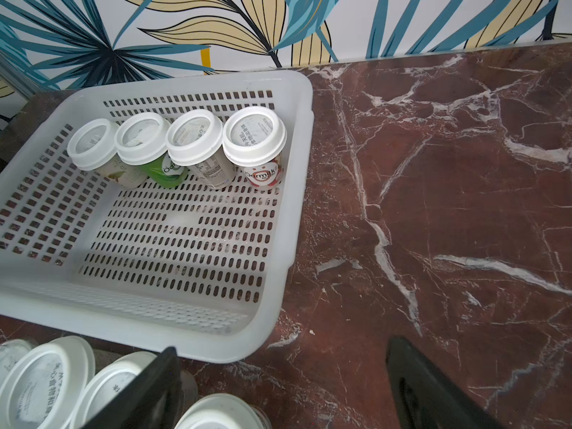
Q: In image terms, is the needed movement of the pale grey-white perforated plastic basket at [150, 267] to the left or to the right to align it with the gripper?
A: Right.
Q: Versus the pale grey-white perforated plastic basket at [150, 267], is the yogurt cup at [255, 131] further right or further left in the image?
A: Right.
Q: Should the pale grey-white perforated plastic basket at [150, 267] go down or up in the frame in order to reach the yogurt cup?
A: Up.
